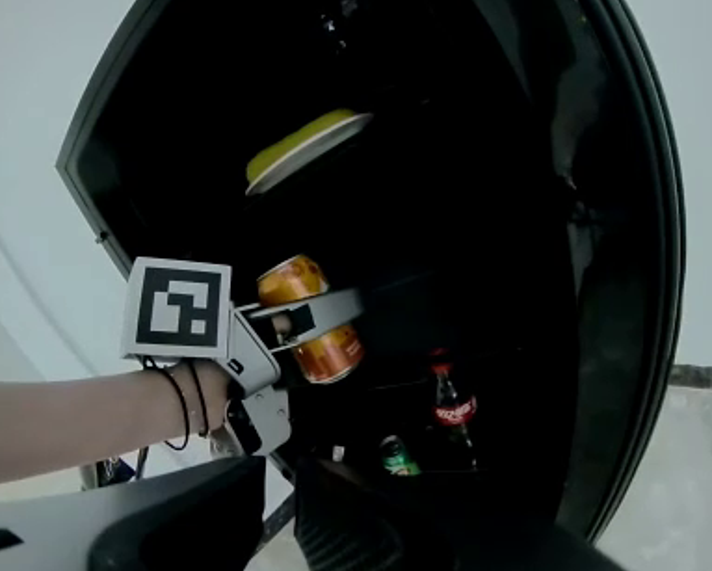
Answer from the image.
Q: What depth does the camera see pixel 264,361 at? I need it in millimetres. Digits only.
A: 179
Q: Let me know the depth of pixel 145,434. I need it in millimetres. Digits only.
A: 126
Q: Camera-to-pixel 322,287 range? I need it in millimetres. Digits only.
A: 248
Q: Pixel 116,242 closer than 100 mm to the lens?
A: No
Q: Q: distance between pixel 116,242 and pixel 264,361? I need it in millimetres. Digits only.
A: 218
Q: the depth at pixel 302,568? I need it in millimetres. Digits only.
A: 632
